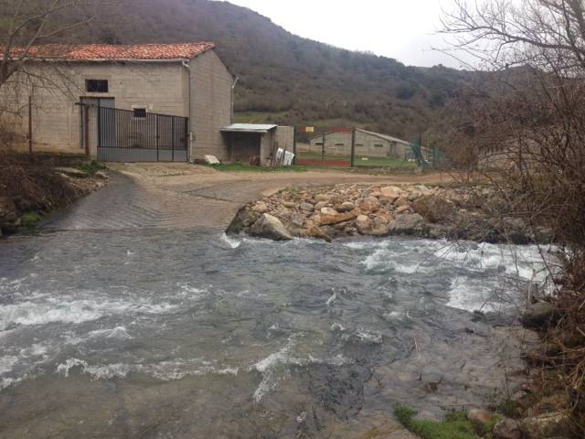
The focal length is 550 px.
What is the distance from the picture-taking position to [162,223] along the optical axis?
42.8ft

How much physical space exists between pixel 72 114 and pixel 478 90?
19.7 metres

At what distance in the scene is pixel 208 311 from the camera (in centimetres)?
773

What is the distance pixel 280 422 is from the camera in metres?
4.94

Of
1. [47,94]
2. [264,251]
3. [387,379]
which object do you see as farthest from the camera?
[47,94]

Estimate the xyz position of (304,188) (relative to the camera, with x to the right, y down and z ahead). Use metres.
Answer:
(0.39, -0.96, 17.28)

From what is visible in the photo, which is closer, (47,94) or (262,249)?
(262,249)

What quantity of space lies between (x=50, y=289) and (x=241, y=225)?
569cm

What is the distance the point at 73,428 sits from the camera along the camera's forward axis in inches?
186

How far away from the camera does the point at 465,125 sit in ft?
24.2

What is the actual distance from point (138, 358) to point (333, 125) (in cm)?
5760

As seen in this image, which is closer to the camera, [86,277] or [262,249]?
[86,277]

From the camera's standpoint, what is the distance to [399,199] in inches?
631

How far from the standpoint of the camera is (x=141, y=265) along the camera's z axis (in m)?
10.0

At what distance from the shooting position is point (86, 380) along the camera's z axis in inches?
220

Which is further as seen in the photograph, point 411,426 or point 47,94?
point 47,94

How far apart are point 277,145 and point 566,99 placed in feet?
83.5

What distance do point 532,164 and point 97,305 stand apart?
5.95 metres

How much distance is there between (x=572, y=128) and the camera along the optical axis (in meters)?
5.02

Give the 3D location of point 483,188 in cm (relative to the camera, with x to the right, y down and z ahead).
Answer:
(240, -39, 691)

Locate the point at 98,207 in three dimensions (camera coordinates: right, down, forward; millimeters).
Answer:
(-4902, -311, 13875)

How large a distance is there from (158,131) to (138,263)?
1289 cm

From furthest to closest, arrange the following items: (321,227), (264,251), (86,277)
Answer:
(321,227) > (264,251) > (86,277)
